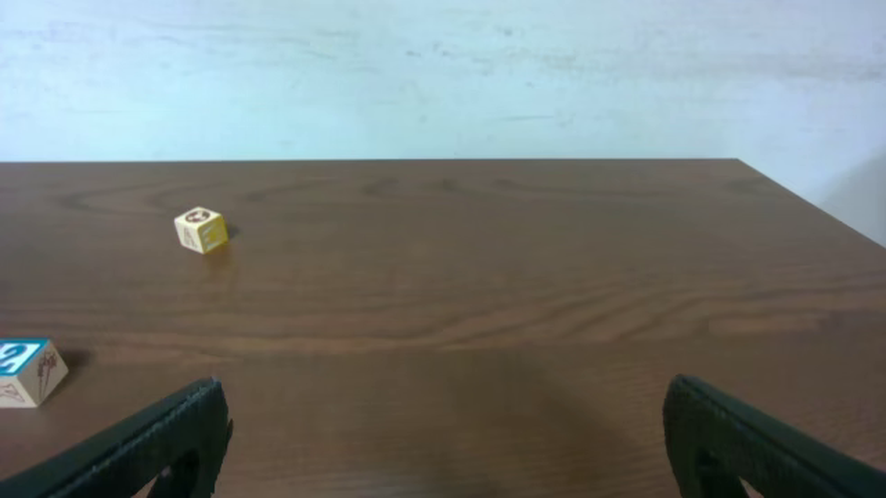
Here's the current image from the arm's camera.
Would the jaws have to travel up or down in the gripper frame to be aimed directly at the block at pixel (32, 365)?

Down

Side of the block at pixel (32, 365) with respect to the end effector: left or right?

Left

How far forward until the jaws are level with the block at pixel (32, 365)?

144 millimeters

